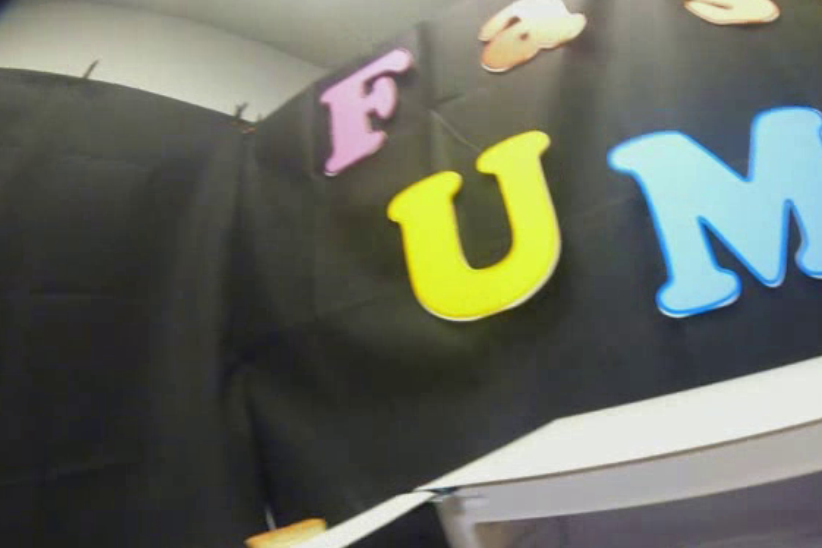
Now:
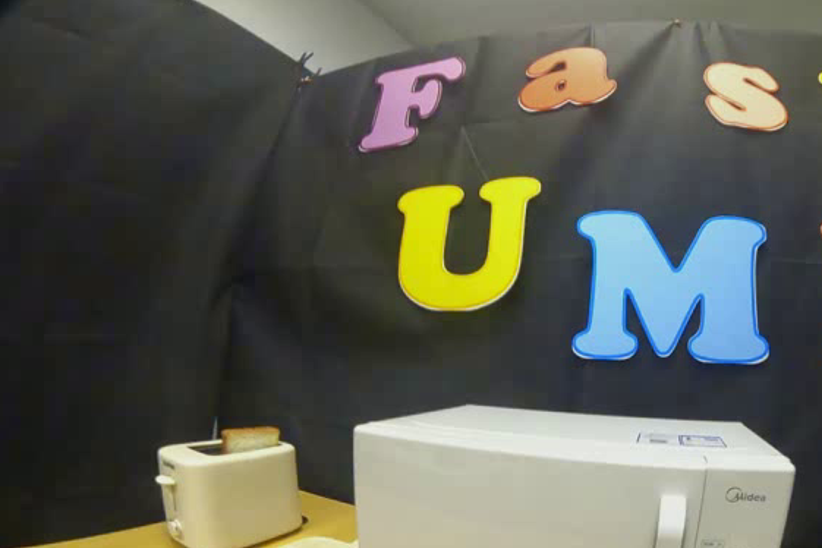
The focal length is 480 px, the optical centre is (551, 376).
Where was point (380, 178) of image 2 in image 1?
[360, 195]
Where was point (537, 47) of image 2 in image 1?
[480, 13]
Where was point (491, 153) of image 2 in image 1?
[474, 125]
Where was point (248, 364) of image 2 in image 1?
[282, 450]
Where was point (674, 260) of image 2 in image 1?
[740, 169]
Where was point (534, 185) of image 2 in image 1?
[538, 138]
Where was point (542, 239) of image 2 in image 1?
[573, 195]
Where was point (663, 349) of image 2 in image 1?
[770, 276]
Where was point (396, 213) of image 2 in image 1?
[390, 224]
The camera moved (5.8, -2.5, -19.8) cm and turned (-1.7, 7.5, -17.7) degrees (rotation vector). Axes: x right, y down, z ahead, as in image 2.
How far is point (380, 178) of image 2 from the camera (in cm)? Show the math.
Same point in image 1: (360, 195)
Lens distortion: too large to triangulate
Depth by eye ≈ 96.6 cm
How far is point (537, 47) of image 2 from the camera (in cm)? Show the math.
Same point in image 1: (480, 13)
Lens distortion: too large to triangulate
Depth by eye ≈ 93.0 cm
